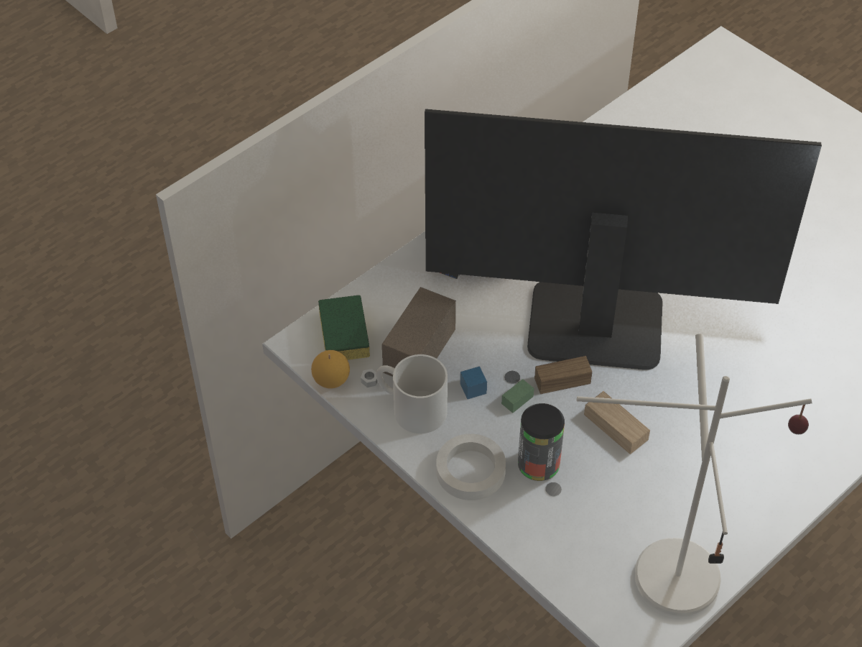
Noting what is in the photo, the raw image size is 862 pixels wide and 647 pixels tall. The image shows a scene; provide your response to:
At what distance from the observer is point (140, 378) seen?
3.60m

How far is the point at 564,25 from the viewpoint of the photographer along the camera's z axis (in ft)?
10.03

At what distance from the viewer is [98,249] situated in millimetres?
3857

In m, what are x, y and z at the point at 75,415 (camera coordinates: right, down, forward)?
(-0.824, 0.214, 3.531)

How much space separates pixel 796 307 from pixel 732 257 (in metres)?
0.26

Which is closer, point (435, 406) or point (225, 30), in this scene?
point (435, 406)

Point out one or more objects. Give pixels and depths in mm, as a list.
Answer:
- mug (418, 392): 2470 mm
- sponge (345, 326): 2520 mm

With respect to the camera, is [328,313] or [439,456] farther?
[328,313]

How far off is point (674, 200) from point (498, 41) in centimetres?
75.3

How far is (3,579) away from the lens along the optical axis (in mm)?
3260

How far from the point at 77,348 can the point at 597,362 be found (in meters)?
1.61

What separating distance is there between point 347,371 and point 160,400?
1.21 m

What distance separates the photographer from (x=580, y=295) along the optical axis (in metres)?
2.59

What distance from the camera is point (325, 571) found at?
327.0 centimetres

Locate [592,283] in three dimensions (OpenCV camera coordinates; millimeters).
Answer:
(259, -64, 2434)

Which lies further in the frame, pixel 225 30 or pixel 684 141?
pixel 225 30

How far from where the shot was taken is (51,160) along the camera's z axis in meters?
4.06

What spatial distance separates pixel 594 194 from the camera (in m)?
2.31
